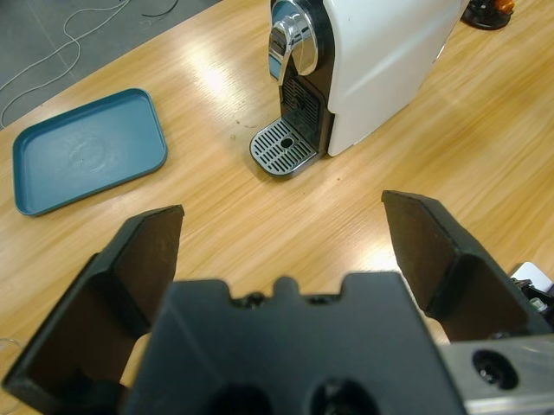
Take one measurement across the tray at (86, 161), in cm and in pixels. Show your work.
Real span ≈ 24.3 cm
Edges: (13, 179), (159, 122)
Span in pixels = √((159 - 13)² + (179 - 122)²) = 157 px
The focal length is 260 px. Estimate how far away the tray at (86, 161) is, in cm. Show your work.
Distance from the camera = focal length × real span / span in pixels = 260 × 24.3 / 157 = 40.2 cm
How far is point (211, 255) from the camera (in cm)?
35.1
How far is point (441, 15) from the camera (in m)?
0.27
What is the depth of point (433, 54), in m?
0.33
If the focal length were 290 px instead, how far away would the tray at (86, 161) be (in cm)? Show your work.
Distance from the camera = focal length × real span / span in pixels = 290 × 24.3 / 157 = 44.9 cm
